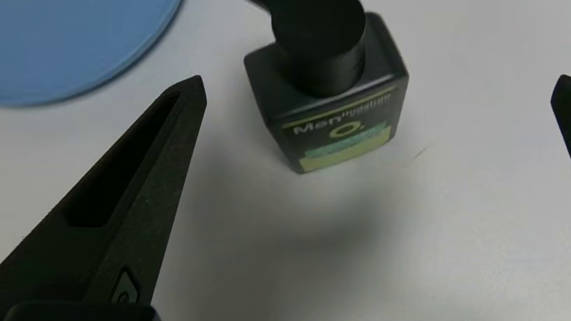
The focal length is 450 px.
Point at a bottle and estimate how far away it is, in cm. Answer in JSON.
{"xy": [326, 76], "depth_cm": 16.0}
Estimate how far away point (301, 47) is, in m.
0.150
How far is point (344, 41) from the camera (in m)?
0.149
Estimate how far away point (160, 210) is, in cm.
8.9
